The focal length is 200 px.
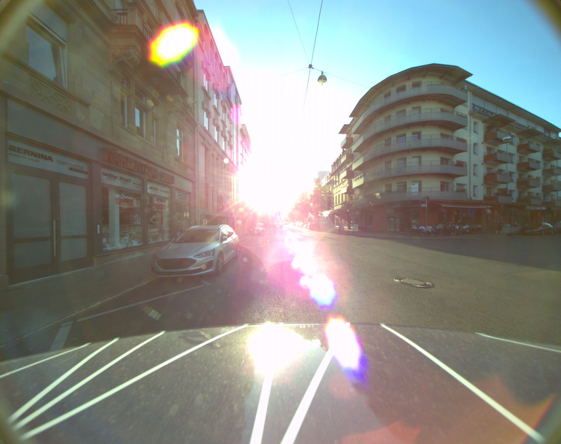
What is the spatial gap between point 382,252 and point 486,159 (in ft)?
96.5

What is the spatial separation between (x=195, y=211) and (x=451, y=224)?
91.7 feet

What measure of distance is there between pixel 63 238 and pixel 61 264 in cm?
77

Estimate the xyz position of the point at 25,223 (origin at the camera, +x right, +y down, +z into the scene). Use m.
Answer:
(-6.40, -0.02, 4.92)

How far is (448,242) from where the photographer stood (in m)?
16.1

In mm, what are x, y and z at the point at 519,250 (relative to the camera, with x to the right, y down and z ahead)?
(13928, 1524, 11552)

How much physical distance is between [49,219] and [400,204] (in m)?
26.4

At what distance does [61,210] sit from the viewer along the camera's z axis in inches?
227

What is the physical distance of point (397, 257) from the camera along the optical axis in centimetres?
891

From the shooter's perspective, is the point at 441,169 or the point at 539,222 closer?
the point at 441,169

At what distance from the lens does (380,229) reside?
2534 centimetres

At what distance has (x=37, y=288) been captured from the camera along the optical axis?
5.03 metres

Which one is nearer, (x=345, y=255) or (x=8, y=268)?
(x=8, y=268)

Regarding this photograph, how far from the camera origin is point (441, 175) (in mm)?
22467

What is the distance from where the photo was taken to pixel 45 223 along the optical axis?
5330mm

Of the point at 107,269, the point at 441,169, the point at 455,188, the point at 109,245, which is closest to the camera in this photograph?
the point at 107,269

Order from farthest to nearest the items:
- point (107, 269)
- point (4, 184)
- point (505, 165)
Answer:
point (505, 165) > point (107, 269) > point (4, 184)

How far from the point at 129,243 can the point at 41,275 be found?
430 centimetres

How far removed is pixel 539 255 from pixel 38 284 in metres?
19.8

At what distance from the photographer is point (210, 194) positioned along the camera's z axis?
1757 centimetres

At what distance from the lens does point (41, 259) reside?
527 centimetres

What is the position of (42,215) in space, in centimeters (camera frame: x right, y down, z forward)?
(-639, -24, 526)

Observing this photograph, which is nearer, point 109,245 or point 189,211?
point 109,245
